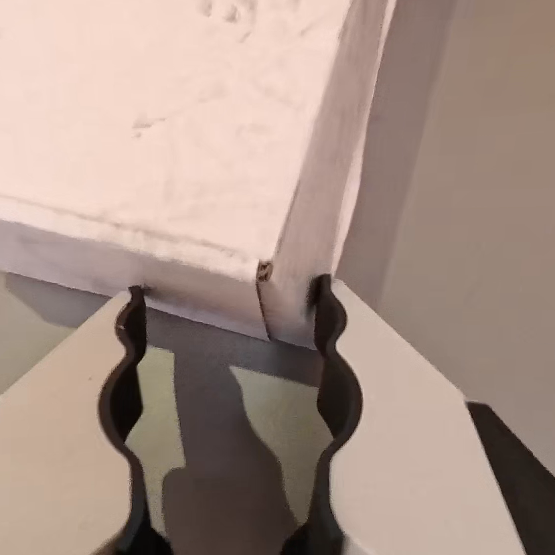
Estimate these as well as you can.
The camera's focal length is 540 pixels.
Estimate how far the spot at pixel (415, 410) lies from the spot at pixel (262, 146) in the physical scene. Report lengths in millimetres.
About 68 mm apart.
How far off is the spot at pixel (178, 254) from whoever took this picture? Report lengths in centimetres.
About 11.8 cm.
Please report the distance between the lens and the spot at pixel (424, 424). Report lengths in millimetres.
Maybe 90 mm.
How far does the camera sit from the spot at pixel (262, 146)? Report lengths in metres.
0.126 m, roughly.
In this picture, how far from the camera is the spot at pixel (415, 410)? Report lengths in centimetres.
It's roughly 9.2 cm from the lens.
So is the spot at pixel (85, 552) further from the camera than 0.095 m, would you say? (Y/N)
N.
